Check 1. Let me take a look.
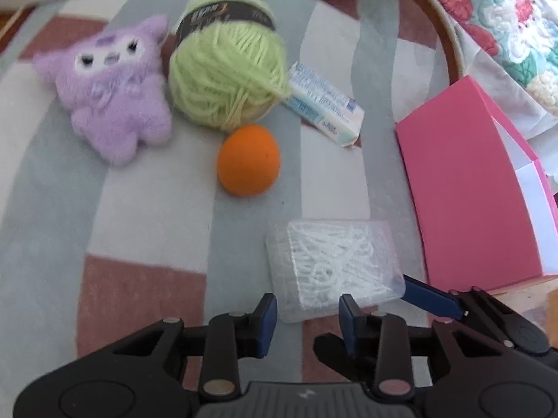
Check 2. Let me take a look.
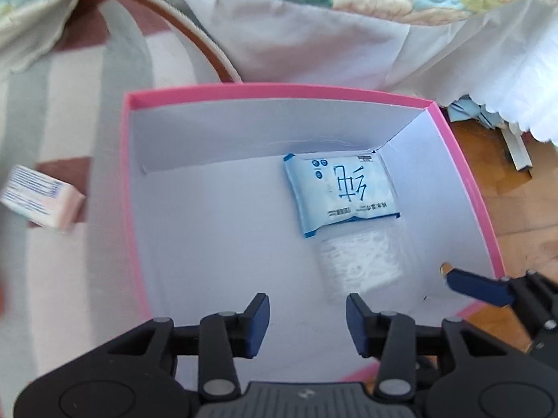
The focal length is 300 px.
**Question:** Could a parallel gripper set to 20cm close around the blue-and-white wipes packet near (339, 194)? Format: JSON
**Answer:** {"result": true}

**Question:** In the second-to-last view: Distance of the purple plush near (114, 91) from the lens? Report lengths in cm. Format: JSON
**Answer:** {"result_cm": 13.2}

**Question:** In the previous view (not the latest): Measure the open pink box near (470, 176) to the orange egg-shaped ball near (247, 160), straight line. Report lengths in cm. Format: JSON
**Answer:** {"result_cm": 19.5}

